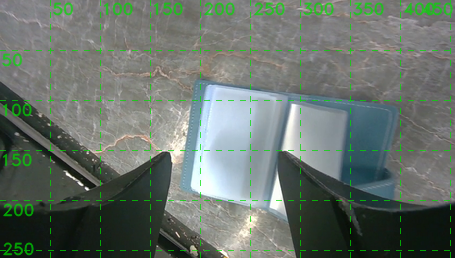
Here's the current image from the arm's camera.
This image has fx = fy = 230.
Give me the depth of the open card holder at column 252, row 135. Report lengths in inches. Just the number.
7.5
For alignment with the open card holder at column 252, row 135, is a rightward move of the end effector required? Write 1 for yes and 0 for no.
1
